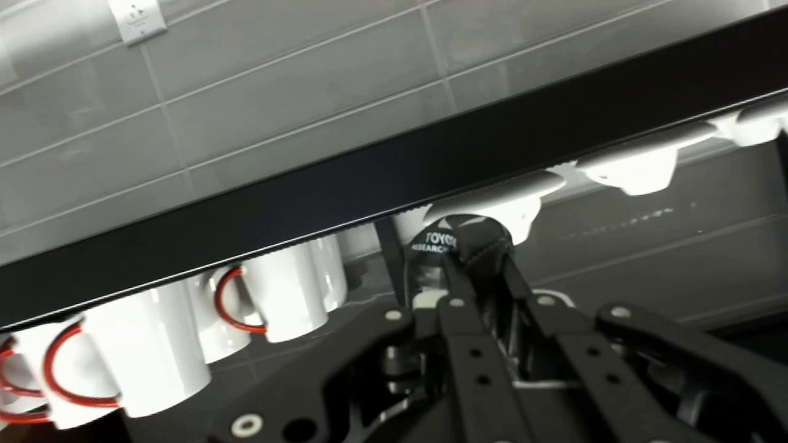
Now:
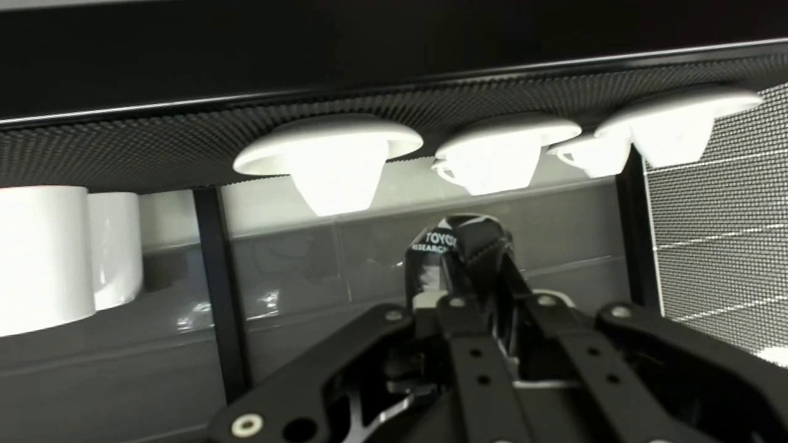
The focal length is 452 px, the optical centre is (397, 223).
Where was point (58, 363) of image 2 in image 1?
[298, 346]
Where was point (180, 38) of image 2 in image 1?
[393, 163]
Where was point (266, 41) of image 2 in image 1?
[448, 152]
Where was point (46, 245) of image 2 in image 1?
[296, 277]
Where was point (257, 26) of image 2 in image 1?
[441, 143]
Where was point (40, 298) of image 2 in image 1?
[298, 313]
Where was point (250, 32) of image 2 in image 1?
[437, 148]
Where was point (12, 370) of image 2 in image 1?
[271, 353]
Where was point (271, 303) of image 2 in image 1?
hidden
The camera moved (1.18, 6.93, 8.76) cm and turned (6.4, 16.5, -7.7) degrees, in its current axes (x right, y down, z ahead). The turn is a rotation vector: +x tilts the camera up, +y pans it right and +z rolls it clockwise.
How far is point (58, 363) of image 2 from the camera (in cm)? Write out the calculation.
Same point in image 1: (298, 346)
Lens distortion: small
Without the rotation = (298, 346) rotated by (-6.4, -16.5, 7.7) degrees = (118, 395)
Parallax in x = 118 - 58 = 60 px
Pixels from centre = 118 - 397 = -279 px
Depth = (focal length · move right - pixels from centre · move ahead) / parallax = (452 · 1.18 - (-279) · 8.76) / 60 = (533.36 - (-2444.04)) / 60 = 2977.4 / 60 = 49.6 cm
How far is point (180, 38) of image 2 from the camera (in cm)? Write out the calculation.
Same point in image 1: (393, 163)
Lens distortion: small
Without the rotation = (393, 163) rotated by (-6.4, -16.5, 7.7) degrees = (265, 204)
Parallax in y = 204 - 38 = 166 px
Pixels from centre = 204 - 223 = -19 px
Depth = (focal length · move down - pixels from centre · move ahead) / parallax = (452 · 6.93 - (-19) · 8.76) / 166 = (3132.36 - (-166.44)) / 166 = 3298.8 / 166 = 19.9 cm
